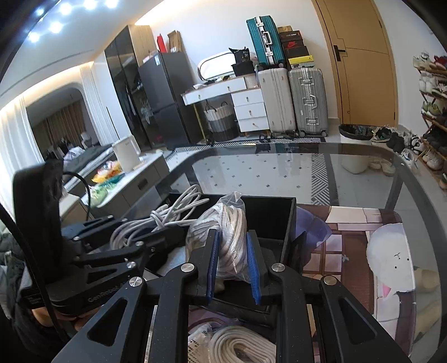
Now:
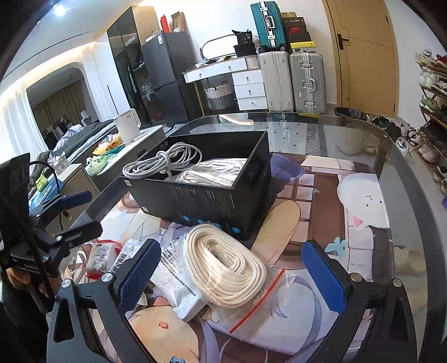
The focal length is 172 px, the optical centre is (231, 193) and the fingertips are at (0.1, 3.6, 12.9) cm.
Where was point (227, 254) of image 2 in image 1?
[257, 356]
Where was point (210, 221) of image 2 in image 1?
[234, 318]
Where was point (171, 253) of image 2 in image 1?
[191, 349]
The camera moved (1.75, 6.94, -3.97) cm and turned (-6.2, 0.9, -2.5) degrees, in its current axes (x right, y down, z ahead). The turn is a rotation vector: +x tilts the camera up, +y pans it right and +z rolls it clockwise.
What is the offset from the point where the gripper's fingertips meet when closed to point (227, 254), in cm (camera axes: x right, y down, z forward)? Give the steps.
In image 1: (257, 356)
Lens distortion: too large to triangulate
Depth by eye ~ 14.2 cm
Right of the camera ~ -0.4 cm
Down from the camera ~ 5.3 cm
Offset = (right, down, depth) - fingertips = (-0.4, 5.3, 14.2) - (0.1, 3.6, 12.9) = (-0.5, 1.7, 1.3) cm
Between the fingers? no
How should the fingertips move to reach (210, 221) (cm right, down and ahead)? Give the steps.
In image 1: (234, 318)
Lens distortion: too large to triangulate
Depth by eye ~ 17.9 cm
Right of the camera = (x - centre x) * depth / focal length = (210 - 231) * 17.9 / 172 = -2.2 cm
Down from the camera = (y - centre y) * depth / focal length = (221 - 193) * 17.9 / 172 = 2.9 cm
Offset = (right, down, depth) - fingertips = (-2.2, 2.9, 17.9) - (0.1, 3.6, 12.9) = (-2.3, -0.7, 5.0) cm
Between the fingers? no
